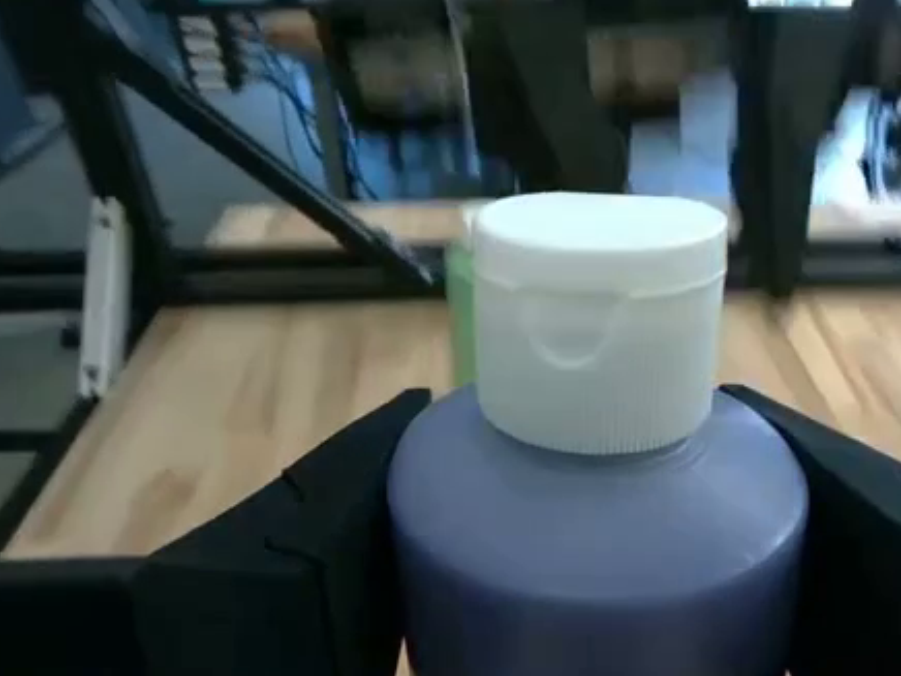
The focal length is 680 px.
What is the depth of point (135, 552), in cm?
39.3
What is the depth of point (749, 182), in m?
0.166
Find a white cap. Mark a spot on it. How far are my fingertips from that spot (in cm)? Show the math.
Where the fingertips would meet: at (591, 420), depth ≈ 10.9 cm
White cap: at (600, 267), depth ≈ 6.0 cm
Forward = object depth - fingertip depth = 6.0 - 10.9 = -4.9 cm
Right of the fingertips ≈ -0.4 cm
Down from the fingertips ≈ -2.2 cm
Total distance = √(forward² + right² + down²) = √((-4.9)² + (-0.4)² + (-2.2)²) = 5.4 cm
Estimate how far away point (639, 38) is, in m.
0.180
